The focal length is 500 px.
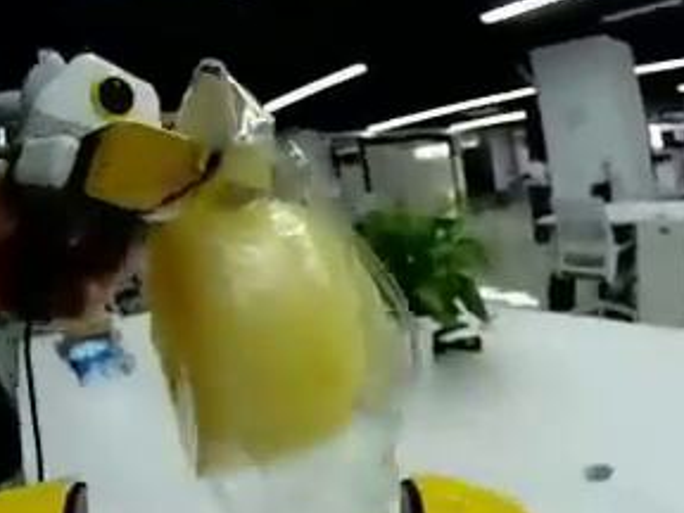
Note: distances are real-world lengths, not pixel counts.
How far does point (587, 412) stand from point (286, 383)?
2.373 ft

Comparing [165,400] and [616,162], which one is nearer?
[165,400]

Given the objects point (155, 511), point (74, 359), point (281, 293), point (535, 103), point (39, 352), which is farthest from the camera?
point (535, 103)

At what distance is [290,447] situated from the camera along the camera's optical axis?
0.351 ft

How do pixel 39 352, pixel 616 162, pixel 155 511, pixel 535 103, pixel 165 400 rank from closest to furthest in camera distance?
pixel 155 511 → pixel 165 400 → pixel 39 352 → pixel 616 162 → pixel 535 103

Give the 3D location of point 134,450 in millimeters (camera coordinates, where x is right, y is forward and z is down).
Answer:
(-324, 716, 315)

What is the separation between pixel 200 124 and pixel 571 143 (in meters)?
5.811

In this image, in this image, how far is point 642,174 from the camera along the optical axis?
488.1 cm

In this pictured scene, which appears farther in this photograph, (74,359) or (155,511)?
(74,359)

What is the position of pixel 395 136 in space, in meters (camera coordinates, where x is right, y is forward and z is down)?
(0.634, 5.609, -1.353)

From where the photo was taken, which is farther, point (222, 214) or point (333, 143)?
point (333, 143)

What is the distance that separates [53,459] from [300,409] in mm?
783

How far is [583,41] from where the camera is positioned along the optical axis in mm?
4856

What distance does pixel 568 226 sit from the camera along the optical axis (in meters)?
3.299

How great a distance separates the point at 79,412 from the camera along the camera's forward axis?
0.882 metres

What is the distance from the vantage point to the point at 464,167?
5.573m

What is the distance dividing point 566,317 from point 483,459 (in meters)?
0.660

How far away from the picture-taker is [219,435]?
0.105m

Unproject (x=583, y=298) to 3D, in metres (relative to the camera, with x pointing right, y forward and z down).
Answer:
(1.722, 3.267, 0.277)

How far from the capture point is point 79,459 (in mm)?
674

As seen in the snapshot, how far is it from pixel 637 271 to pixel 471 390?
2.622 m

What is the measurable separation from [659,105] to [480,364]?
5.855m

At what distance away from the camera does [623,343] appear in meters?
0.913
